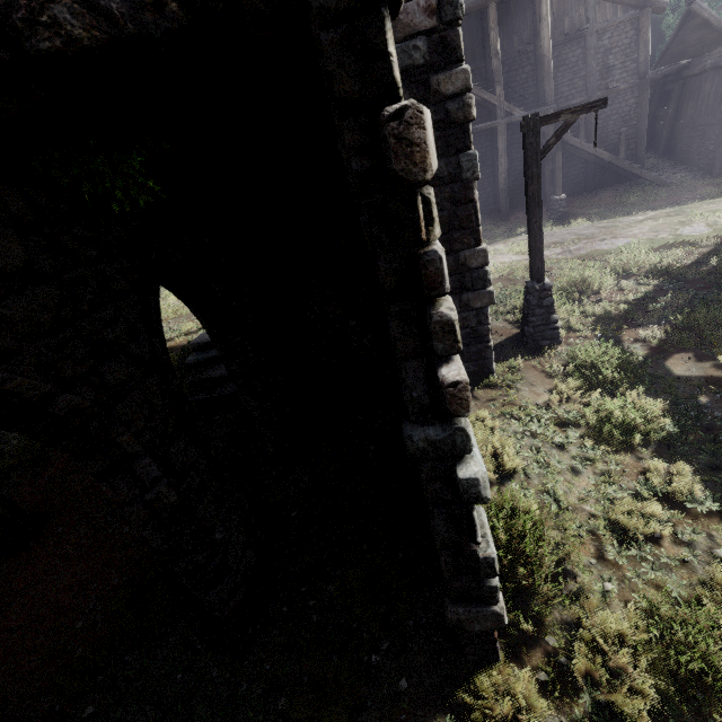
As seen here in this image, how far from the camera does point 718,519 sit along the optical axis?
16.7ft

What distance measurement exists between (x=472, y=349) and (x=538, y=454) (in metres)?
2.58

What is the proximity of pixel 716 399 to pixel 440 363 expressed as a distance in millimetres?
7242

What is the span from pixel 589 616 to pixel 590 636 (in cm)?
21

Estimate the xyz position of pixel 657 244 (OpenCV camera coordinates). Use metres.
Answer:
(10.69, -4.21, 13.03)

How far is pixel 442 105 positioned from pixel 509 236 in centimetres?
1403

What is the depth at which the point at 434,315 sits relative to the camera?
268 centimetres

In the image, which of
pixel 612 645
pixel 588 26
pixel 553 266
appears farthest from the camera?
pixel 588 26

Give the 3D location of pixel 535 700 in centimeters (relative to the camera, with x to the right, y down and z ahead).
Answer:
(181, 352, 375)

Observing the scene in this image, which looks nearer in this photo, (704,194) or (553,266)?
(553,266)

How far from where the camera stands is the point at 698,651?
3795 mm

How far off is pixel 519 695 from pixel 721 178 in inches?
963

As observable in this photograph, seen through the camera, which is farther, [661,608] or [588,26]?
[588,26]

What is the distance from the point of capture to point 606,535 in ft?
16.9

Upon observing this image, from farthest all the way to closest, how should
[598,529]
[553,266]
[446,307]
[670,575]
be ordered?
[553,266] → [598,529] → [670,575] → [446,307]

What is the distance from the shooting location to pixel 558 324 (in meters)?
9.10

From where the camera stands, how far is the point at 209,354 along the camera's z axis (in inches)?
415

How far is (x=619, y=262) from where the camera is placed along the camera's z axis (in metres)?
12.7

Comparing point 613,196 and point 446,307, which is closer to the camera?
point 446,307

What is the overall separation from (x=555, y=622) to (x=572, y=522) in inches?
56.9

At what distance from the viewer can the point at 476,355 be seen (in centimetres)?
809

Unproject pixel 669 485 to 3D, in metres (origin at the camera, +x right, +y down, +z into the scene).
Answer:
(4.85, 1.96, 5.68)

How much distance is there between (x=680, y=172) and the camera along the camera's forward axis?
19953mm
